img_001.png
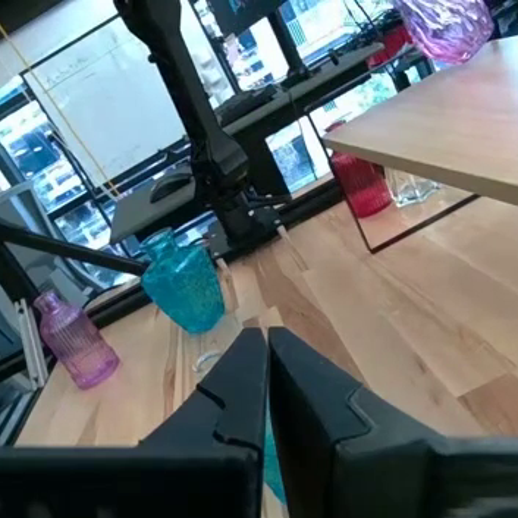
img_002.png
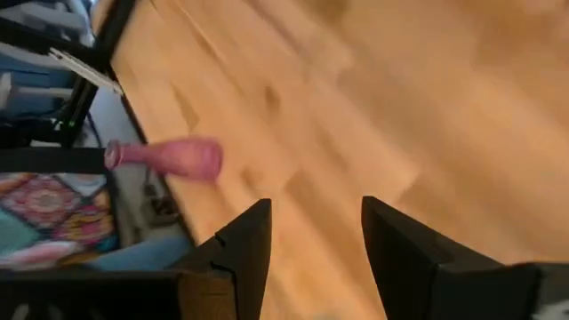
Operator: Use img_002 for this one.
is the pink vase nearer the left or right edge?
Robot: Left
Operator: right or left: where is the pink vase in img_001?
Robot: Right
